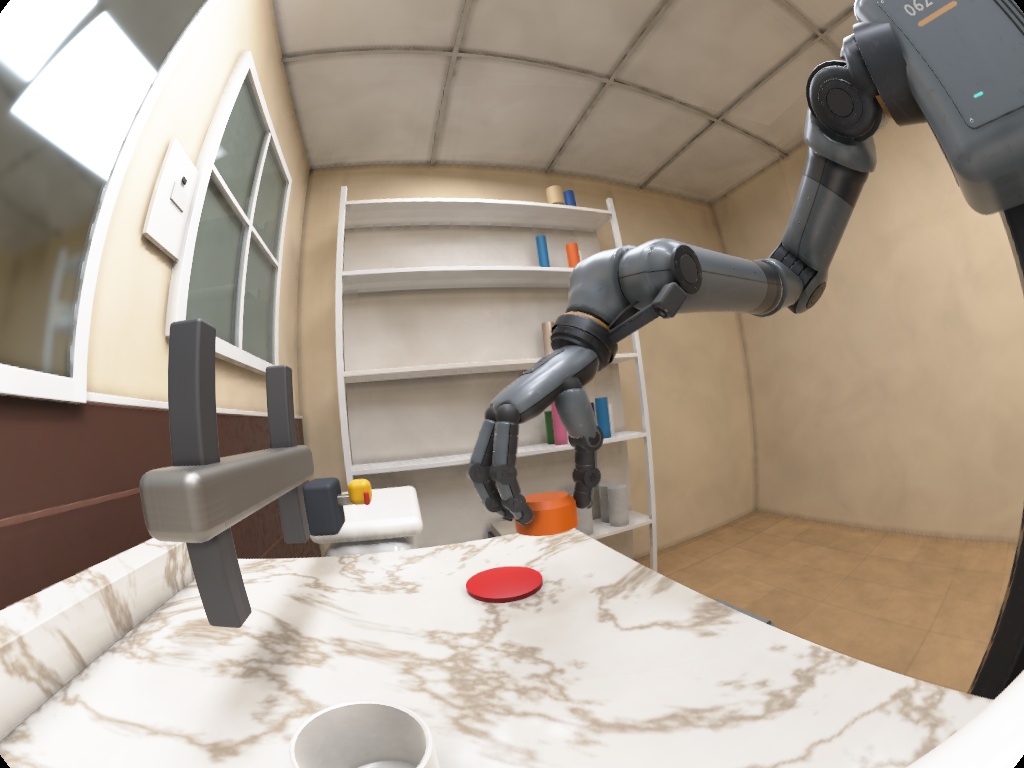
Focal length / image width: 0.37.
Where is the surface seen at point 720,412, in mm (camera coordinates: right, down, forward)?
(1577, 216, 2584)

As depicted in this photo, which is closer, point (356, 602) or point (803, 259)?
point (356, 602)

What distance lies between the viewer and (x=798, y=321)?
2.181 metres

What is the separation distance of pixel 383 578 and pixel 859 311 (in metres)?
2.781

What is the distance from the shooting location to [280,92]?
3.725 feet

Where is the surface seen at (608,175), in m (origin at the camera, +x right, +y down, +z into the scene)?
(0.708, -1.531, 2.451)

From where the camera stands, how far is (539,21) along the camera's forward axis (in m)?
1.117

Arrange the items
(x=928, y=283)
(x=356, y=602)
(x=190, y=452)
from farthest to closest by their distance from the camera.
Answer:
1. (x=928, y=283)
2. (x=356, y=602)
3. (x=190, y=452)

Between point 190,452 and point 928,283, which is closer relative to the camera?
point 190,452

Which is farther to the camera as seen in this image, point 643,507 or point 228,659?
point 643,507

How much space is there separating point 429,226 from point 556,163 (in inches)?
39.84

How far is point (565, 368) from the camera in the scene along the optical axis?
0.311 meters

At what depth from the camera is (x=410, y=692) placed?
0.689 ft

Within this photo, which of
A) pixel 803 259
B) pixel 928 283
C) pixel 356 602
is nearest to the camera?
pixel 356 602

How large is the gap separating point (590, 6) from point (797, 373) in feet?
8.576

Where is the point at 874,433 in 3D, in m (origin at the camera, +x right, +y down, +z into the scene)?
(2.294, 0.313, 1.622)

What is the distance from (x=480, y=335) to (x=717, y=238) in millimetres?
2307

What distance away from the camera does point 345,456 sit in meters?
1.552

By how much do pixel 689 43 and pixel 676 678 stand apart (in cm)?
221.8

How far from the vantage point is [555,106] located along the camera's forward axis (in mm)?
1715

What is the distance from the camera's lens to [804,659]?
16.2cm

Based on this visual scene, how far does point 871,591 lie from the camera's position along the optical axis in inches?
40.42

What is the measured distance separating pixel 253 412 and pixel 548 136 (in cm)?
215.3
